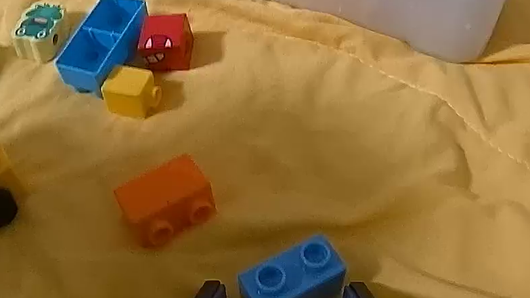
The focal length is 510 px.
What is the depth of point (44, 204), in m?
0.184
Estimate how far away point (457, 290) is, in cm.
16.8
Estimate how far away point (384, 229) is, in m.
0.182
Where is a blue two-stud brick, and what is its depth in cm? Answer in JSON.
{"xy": [292, 280], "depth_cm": 15.1}
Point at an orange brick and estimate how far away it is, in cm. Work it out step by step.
Location: (164, 198)
Edge pixels: (125, 223), (208, 180)
Span in the image = sqrt((208 - 125)**2 + (223 - 180)**2) = 93 px
Real span ~ 3.2 cm
Depth = focal length * real span / span in the image = 510 * 3.2 / 93 = 17.5 cm
